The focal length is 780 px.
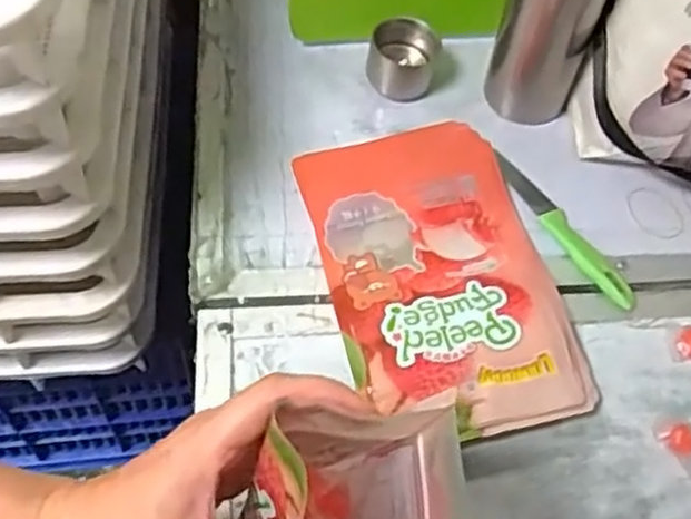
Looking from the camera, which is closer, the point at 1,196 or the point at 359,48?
the point at 1,196

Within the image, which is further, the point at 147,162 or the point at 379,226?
the point at 147,162

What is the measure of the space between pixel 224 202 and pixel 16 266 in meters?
0.166

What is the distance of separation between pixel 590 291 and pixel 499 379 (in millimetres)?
128

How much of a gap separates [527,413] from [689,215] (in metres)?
0.254

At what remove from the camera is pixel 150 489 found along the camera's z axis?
1.138 feet

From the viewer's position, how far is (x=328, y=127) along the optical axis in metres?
0.696

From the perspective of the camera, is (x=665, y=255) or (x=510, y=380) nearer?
(x=510, y=380)

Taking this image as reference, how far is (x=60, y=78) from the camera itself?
18.33 inches

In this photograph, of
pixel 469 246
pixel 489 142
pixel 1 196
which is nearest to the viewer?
pixel 1 196

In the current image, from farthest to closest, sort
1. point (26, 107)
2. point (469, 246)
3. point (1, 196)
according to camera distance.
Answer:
point (469, 246) → point (1, 196) → point (26, 107)

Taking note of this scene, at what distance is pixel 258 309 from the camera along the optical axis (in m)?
0.602

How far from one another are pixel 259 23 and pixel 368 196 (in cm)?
23.4

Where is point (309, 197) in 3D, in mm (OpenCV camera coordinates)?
(-29, -51, 641)

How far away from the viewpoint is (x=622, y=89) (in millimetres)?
625

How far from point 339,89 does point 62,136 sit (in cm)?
28.7

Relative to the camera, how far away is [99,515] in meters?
0.348

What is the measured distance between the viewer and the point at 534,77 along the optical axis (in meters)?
0.684

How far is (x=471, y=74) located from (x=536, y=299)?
246 millimetres

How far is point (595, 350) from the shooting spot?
60.1 cm

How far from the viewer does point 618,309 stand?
2.031ft

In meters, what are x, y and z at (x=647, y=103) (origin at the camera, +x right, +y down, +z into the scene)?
(0.241, -0.125, 0.618)

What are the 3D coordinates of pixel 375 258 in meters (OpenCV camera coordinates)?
(0.024, -0.001, 0.613)
